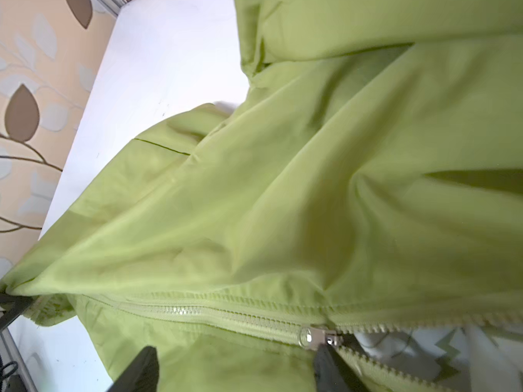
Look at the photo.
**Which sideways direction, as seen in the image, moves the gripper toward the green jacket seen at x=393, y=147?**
Right.

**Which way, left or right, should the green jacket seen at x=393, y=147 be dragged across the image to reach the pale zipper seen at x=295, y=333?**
Left.

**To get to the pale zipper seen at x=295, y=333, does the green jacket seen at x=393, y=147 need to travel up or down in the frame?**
Down.

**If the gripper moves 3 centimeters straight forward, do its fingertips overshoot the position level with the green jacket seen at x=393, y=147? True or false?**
False.

